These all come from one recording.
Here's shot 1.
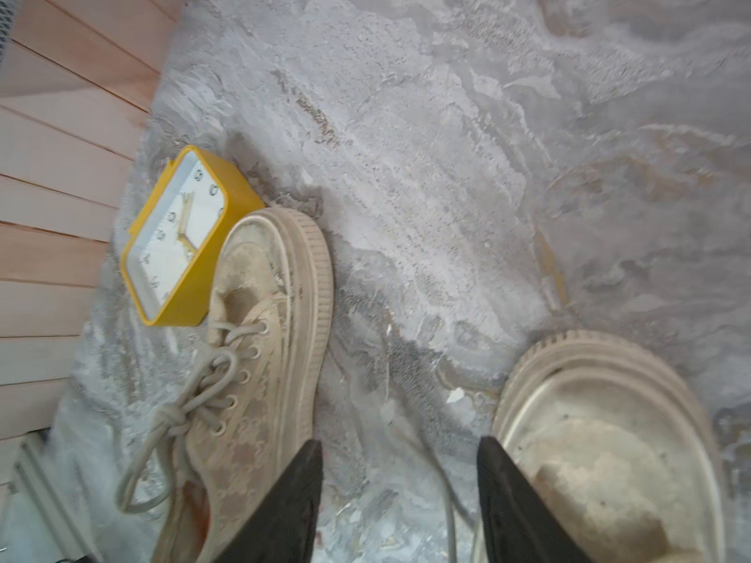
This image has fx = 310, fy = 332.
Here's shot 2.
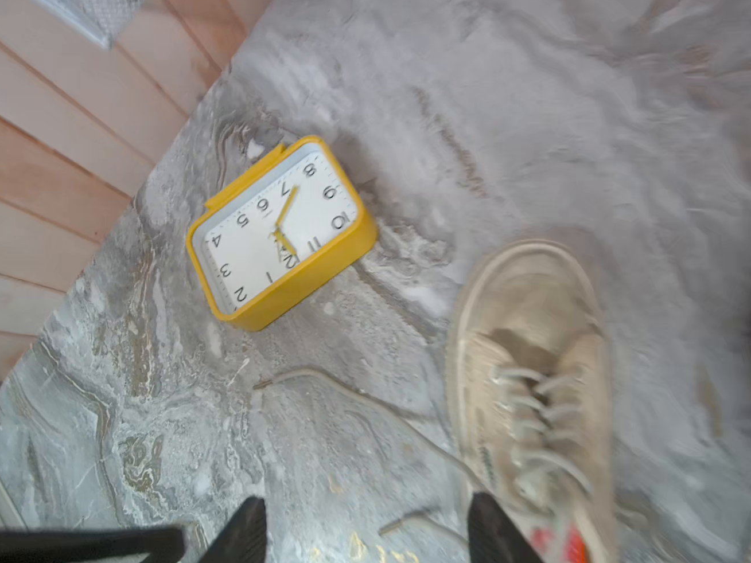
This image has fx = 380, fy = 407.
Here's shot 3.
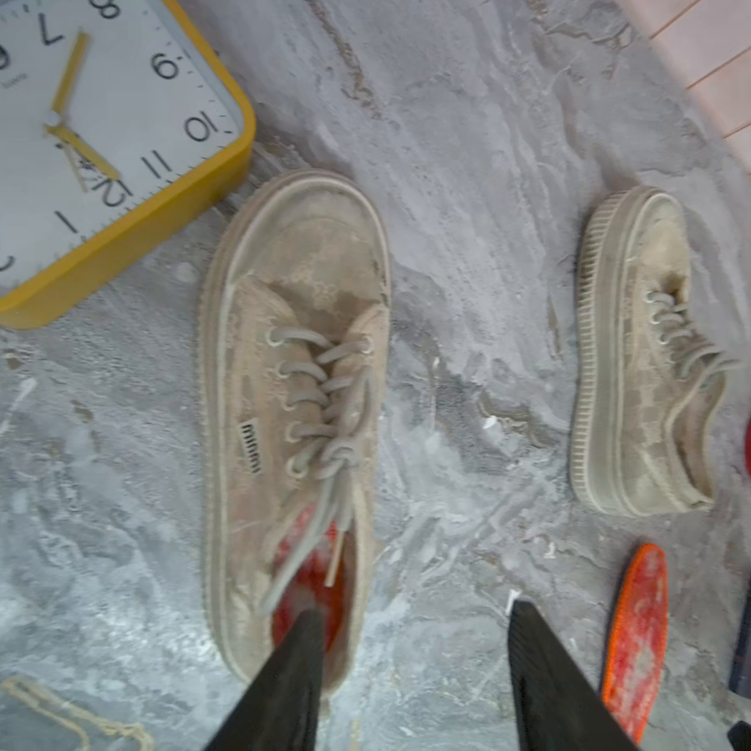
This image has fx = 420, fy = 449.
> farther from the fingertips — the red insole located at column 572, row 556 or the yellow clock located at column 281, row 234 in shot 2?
yellow clock
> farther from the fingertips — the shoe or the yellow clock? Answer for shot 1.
yellow clock
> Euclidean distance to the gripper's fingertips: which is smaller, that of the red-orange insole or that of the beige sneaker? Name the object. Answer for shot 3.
beige sneaker
